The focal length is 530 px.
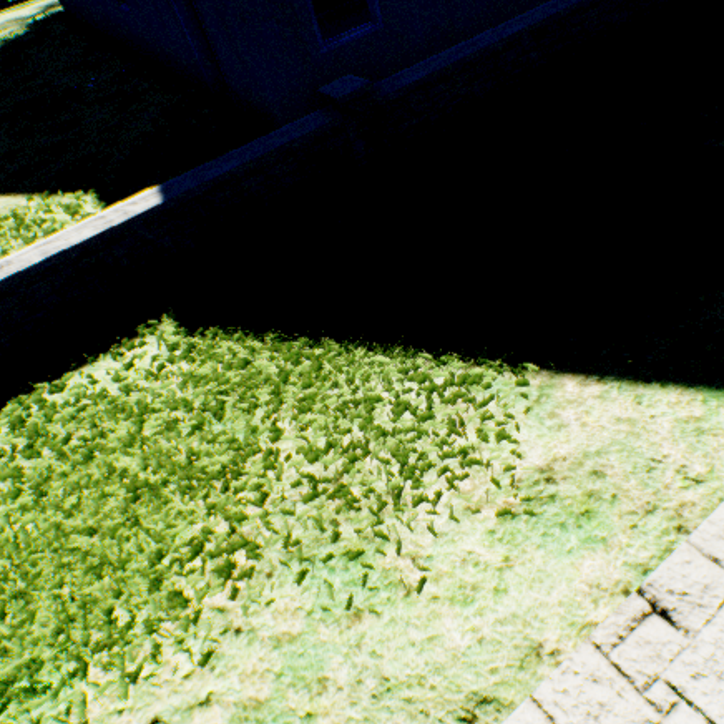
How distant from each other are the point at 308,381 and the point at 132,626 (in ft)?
6.06

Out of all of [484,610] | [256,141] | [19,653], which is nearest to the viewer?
[484,610]

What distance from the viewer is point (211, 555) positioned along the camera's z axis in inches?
131

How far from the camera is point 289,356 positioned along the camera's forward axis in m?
4.31

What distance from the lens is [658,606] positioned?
97.2 inches

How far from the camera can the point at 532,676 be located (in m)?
2.44

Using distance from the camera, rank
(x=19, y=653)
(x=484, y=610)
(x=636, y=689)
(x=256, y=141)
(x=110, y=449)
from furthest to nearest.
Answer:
1. (x=256, y=141)
2. (x=110, y=449)
3. (x=19, y=653)
4. (x=484, y=610)
5. (x=636, y=689)

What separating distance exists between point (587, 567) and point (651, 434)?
94cm

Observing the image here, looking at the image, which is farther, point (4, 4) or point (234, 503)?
point (4, 4)

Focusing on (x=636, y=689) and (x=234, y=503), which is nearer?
(x=636, y=689)

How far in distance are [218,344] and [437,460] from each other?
231 cm

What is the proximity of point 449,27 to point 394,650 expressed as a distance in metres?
8.47

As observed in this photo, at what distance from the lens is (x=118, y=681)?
299 cm

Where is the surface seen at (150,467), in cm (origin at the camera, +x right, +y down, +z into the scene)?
(-150, 75, 399)

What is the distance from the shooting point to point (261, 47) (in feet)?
22.4

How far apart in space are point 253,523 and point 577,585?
1.89 meters

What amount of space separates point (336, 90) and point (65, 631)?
5120mm

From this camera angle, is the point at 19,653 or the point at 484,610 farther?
the point at 19,653

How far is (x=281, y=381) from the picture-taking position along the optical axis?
4153 millimetres

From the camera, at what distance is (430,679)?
2555 mm

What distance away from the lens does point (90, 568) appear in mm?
3476

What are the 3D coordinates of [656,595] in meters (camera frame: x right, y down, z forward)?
(1.45, 1.14, 2.50)

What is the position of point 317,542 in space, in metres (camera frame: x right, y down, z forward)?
(-0.25, 1.07, 3.21)
